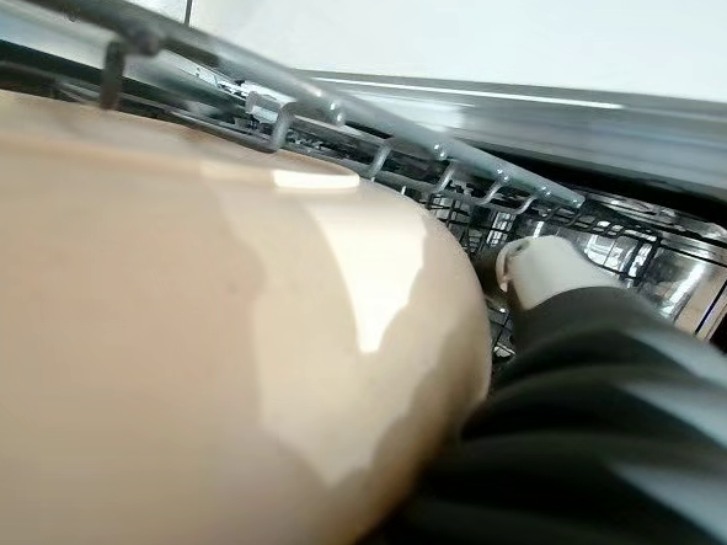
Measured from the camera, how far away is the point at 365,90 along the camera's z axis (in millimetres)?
261

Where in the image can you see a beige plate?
(183, 330)

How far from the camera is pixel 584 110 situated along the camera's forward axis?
16.9 cm

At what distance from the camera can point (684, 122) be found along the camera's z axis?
146 millimetres

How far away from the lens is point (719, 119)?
138 mm

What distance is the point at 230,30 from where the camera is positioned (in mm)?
384
